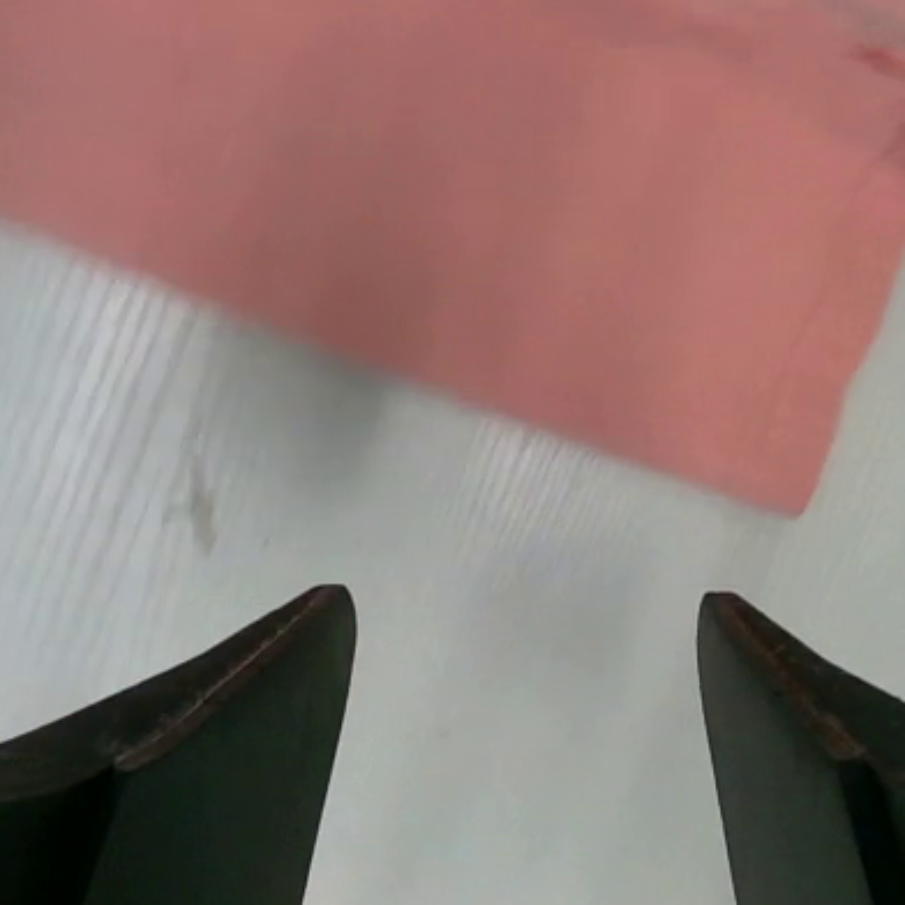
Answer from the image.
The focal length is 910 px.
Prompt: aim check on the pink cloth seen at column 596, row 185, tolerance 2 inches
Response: yes

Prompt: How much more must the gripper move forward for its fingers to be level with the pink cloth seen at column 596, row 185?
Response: 6.0 inches

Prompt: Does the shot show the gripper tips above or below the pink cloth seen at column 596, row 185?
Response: below

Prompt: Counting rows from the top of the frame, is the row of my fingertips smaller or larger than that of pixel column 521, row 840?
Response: smaller

